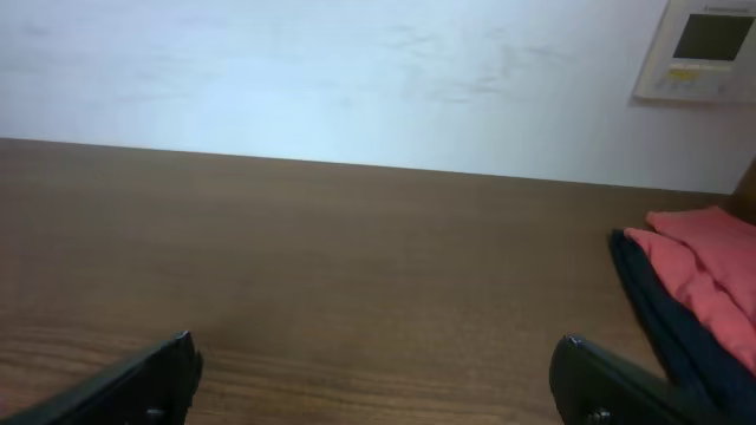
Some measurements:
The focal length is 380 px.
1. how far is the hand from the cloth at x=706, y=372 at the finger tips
32.0 cm
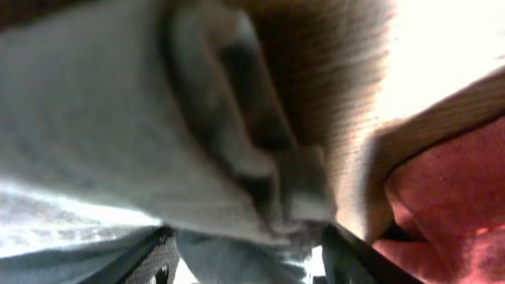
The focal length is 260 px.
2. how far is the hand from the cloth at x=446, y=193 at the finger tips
6.3 cm
